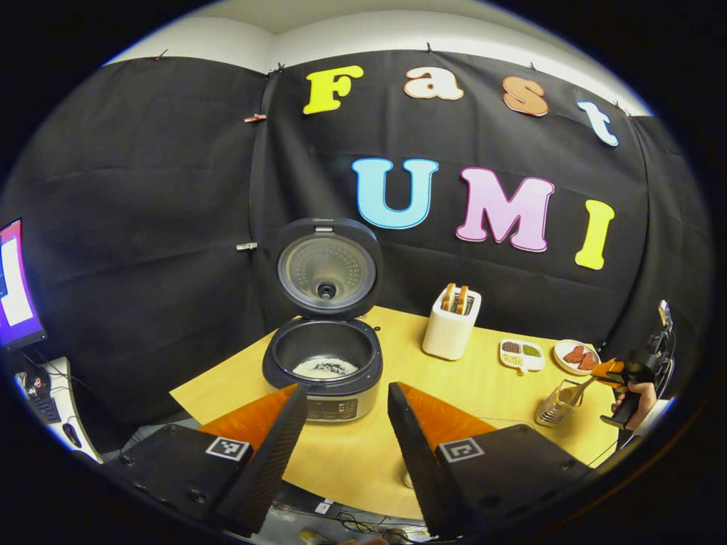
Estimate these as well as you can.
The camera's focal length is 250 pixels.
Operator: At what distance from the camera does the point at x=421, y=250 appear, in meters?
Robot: 0.905 meters
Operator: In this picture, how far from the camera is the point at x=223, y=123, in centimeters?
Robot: 75.2 centimeters
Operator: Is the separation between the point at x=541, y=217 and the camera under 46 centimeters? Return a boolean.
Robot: false
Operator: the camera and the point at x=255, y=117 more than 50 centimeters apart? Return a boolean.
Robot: true
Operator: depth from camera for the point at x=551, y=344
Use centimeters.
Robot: 65.1 centimeters
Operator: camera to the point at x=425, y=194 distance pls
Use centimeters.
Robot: 83.4 centimeters
